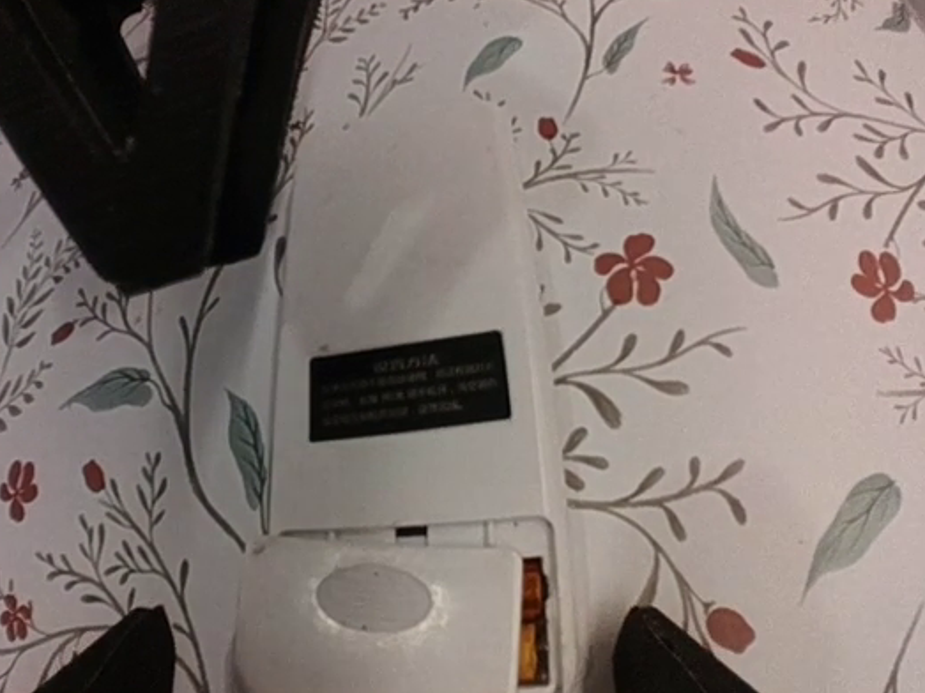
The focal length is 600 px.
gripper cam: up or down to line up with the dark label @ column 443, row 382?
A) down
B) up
B
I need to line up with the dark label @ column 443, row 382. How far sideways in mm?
9 mm to the right.
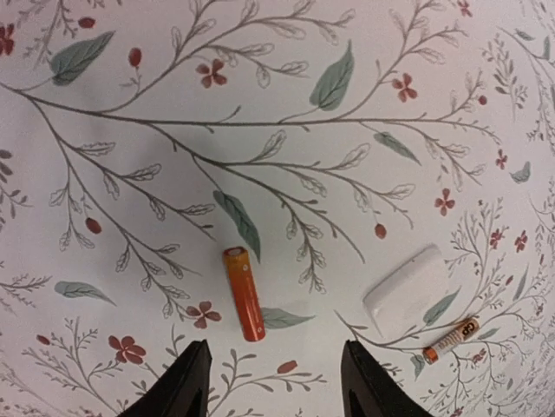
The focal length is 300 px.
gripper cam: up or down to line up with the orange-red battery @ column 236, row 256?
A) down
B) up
B
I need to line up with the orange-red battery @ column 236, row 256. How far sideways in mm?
16 mm to the left.
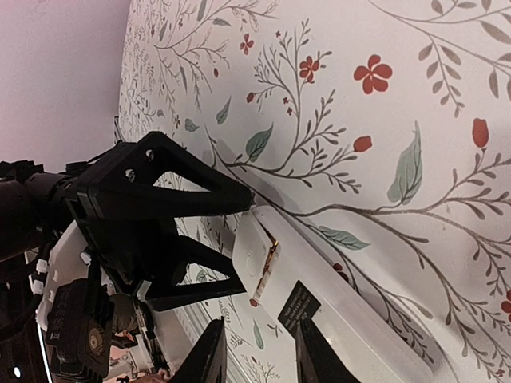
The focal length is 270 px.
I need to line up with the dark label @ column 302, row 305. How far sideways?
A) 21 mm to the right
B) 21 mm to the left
A
